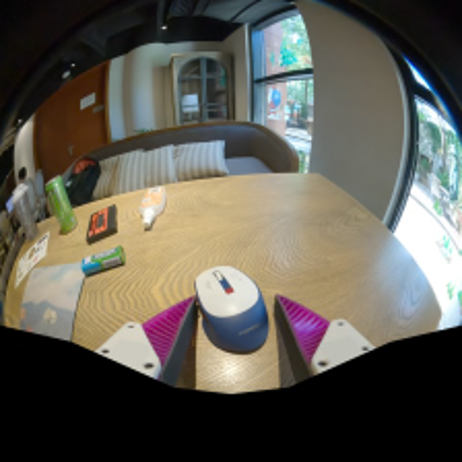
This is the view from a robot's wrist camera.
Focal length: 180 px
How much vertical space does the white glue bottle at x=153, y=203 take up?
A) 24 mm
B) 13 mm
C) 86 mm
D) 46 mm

A)

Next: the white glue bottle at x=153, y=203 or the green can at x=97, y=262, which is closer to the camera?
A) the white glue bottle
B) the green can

B)

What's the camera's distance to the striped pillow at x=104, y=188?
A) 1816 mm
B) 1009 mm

B)

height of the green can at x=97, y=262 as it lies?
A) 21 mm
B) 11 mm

A)

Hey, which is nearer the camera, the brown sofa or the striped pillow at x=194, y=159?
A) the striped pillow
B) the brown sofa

A)

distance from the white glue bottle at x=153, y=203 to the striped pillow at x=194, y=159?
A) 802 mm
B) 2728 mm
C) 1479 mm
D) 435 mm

A)

